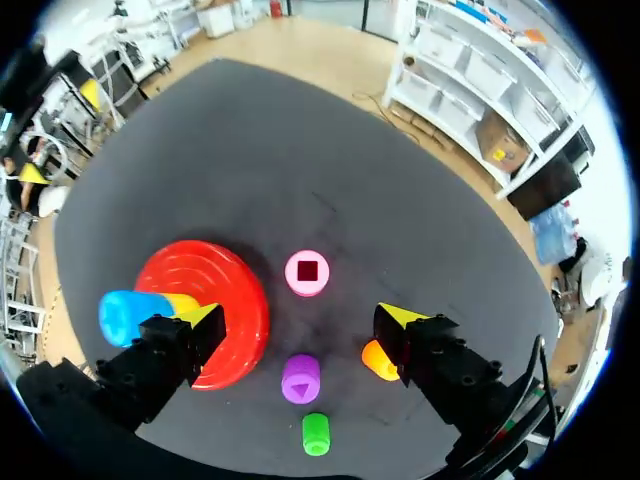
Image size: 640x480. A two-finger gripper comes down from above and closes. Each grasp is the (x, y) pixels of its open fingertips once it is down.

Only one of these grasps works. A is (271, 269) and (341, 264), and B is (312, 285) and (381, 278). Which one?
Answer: A

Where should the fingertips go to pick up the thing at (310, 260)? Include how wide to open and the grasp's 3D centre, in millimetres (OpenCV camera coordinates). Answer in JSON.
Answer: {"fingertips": [[278, 279], [336, 272]], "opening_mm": 56, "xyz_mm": [0, 40, 197]}

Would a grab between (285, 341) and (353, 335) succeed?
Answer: No

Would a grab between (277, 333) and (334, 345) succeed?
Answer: No

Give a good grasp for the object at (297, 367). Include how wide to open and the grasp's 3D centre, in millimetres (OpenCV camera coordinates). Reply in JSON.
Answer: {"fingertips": [[273, 371], [329, 377]], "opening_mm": 53, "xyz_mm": [-5, 133, 166]}

